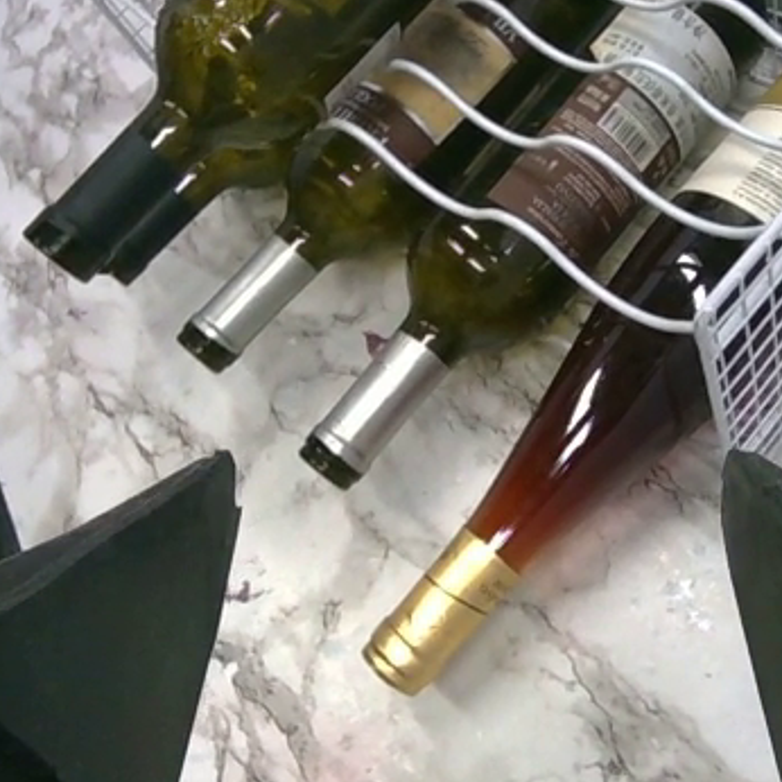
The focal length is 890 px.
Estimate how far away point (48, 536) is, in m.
0.450
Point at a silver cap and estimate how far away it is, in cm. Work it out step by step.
Location: (405, 374)
Edge pixels: (334, 457), (425, 348)
Apparent size = sqrt((425 - 334)**2 + (457 - 348)**2) = 142 px
Real size ~ 5.9 cm
Distance from the camera = focal length * real size / apparent size = 890 * 5.9 / 142 = 37.0 cm
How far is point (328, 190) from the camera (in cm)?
41.7
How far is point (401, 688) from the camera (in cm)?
32.9
